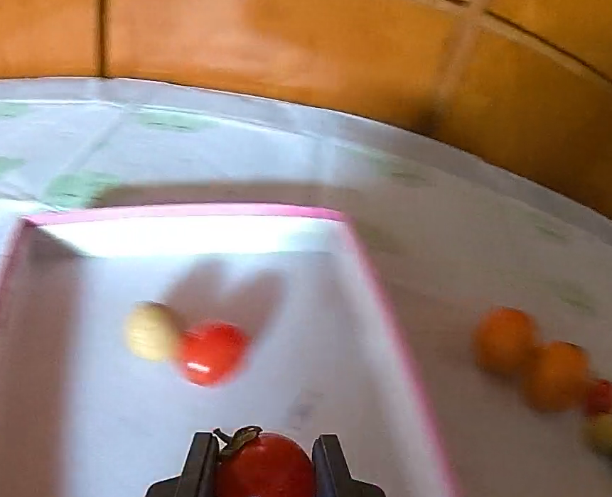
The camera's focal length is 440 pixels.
Measured from the camera, the closer of the spot at pixel (337,88) and the pink-rimmed tray located at (188,211) is the pink-rimmed tray located at (188,211).
The segment joining the red tomato located at (264,483) and the pink-rimmed tray located at (188,211) has a length of 17 centimetres.
In this image, the depth of the pale yellow fruit located at (151,329) is roughly 18 centimetres.
Looking through the camera, the spot at pixel (576,392) is about 21 centimetres away.
When the spot at pixel (372,20) and the red tomato located at (264,483) are compared by distance to the camera, the closer is the red tomato located at (264,483).
Checking the spot at pixel (525,209) against the spot at pixel (486,359), the farther from the camera turns out to be the spot at pixel (525,209).
Relative to the camera, the spot at pixel (598,124) sits at a depth of 43 centimetres.
